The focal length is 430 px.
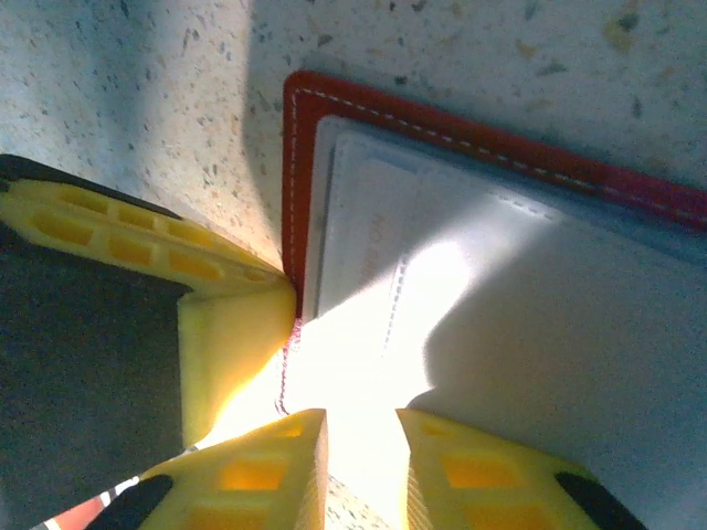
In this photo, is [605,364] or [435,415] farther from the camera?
[435,415]

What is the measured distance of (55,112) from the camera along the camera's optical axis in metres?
0.16

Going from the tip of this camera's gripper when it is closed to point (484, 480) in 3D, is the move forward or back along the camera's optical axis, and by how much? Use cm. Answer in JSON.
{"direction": "back", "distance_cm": 2.2}

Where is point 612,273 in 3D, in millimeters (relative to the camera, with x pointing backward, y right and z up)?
(-54, 33, 0)

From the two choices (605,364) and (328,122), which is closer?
(605,364)

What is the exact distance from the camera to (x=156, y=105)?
4.69 inches

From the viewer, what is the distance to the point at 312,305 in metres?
0.10

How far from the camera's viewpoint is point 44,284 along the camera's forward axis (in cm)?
6.3

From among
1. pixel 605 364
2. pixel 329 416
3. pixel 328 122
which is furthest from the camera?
pixel 329 416

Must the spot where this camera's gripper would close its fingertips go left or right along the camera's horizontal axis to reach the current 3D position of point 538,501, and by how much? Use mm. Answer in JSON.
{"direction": "right", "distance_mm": 23}

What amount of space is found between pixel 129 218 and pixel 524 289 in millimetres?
86

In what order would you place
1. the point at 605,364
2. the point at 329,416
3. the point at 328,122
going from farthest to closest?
the point at 329,416, the point at 328,122, the point at 605,364

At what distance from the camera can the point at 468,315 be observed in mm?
70

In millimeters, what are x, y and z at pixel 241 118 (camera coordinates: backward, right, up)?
(-101, -27, 35)

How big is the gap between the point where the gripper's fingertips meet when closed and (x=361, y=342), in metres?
0.02

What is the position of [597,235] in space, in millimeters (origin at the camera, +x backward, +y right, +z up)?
(-54, 30, 4)

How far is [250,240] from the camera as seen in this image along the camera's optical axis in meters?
0.12

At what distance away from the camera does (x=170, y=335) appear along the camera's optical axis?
7.5cm

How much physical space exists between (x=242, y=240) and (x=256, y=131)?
33 millimetres

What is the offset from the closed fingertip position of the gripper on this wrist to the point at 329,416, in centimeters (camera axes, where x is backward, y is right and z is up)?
(-2.3, -0.8, -0.5)

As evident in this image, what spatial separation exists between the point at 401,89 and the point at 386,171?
1.5 centimetres

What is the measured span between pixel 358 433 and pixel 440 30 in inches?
3.56

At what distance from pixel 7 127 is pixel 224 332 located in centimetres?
19.2

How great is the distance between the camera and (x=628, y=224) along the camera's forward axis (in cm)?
5.3

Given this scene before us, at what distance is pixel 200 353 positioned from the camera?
0.261 feet

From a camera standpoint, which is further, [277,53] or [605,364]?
[277,53]

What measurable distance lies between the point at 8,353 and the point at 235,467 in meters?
0.04
